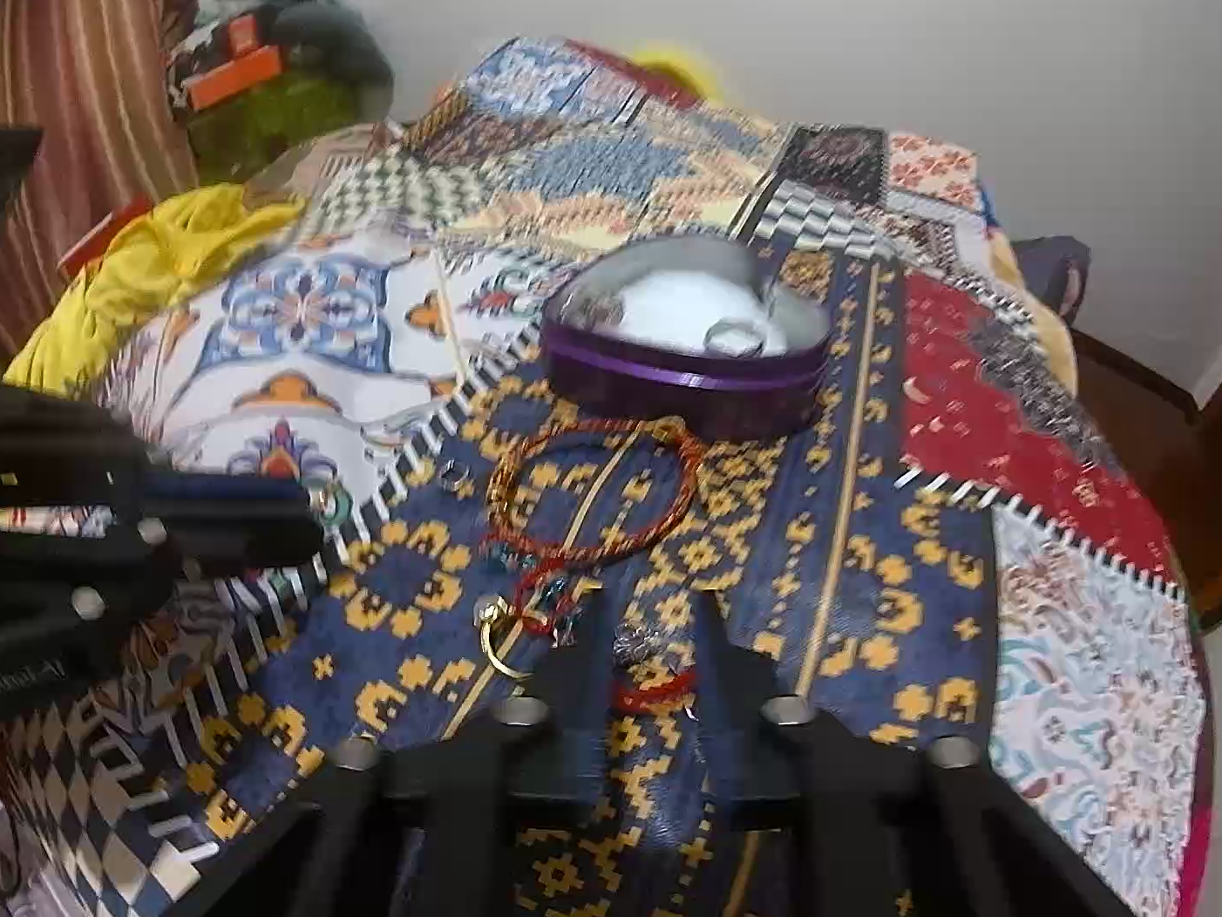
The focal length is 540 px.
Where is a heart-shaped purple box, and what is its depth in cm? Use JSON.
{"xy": [726, 397], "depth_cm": 16.5}
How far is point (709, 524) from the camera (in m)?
0.15
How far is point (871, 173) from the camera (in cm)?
55.2
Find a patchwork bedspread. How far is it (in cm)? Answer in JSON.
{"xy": [944, 558], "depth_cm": 13.8}
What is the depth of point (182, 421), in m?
0.14
